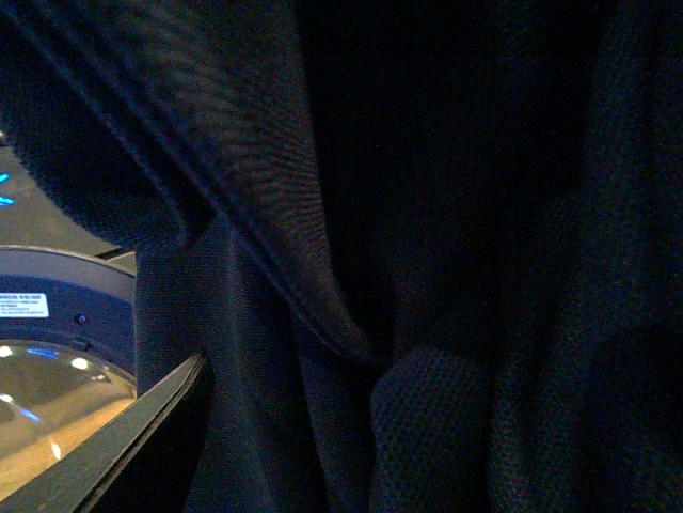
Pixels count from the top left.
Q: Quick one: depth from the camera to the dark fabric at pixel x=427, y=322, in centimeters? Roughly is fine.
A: approximately 8 centimeters
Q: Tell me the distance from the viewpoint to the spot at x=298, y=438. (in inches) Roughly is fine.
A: approximately 4 inches
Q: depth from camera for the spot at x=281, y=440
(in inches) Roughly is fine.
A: approximately 4 inches
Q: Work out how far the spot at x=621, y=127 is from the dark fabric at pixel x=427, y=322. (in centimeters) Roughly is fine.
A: approximately 4 centimeters
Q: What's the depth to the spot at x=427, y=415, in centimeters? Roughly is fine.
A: approximately 7 centimeters
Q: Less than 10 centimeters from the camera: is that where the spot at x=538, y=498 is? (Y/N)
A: Y
